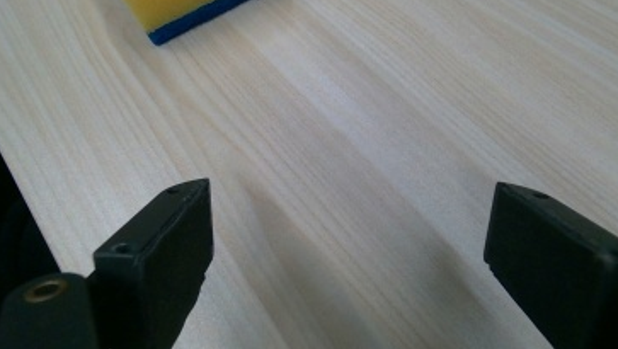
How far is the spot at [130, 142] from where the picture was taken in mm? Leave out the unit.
145
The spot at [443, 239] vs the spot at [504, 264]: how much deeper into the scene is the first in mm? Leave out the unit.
36
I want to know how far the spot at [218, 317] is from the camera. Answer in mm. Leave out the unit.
118
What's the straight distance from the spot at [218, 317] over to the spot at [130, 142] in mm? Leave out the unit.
76
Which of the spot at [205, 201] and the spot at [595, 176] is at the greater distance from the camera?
spot at [595, 176]
